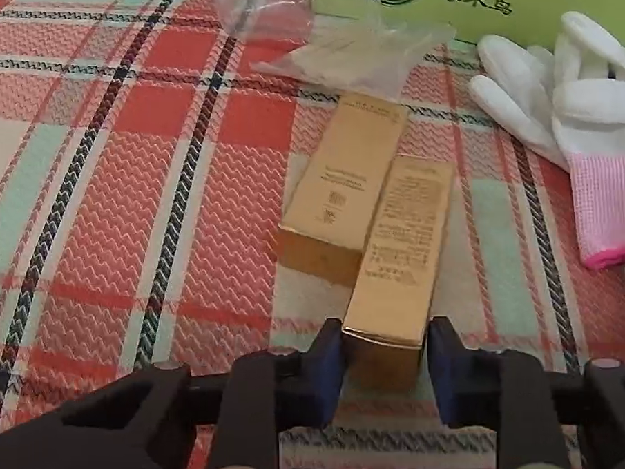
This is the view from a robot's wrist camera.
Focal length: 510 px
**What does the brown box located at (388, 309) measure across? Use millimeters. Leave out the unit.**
22

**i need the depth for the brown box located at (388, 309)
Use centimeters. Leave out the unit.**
14.2

